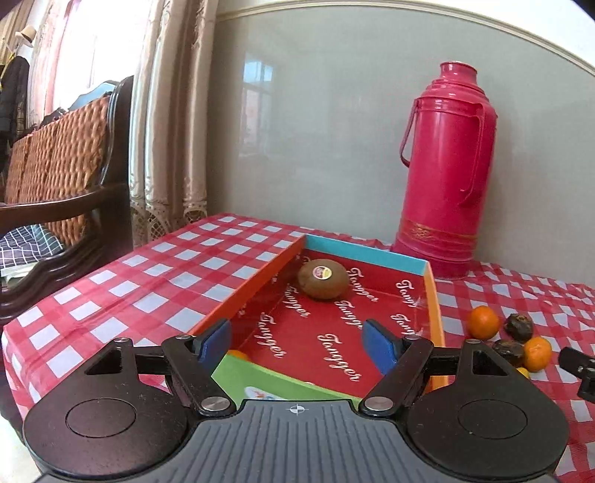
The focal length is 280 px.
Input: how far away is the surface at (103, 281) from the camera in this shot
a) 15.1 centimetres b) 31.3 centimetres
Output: b
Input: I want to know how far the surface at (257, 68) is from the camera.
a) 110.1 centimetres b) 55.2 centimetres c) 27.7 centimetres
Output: b
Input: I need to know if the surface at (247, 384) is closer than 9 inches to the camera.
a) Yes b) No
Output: a
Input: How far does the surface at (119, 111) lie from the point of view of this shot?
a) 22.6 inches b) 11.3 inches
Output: a
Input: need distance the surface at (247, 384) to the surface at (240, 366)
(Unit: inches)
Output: 0.6 inches
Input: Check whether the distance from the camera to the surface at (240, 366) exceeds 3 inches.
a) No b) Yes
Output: b
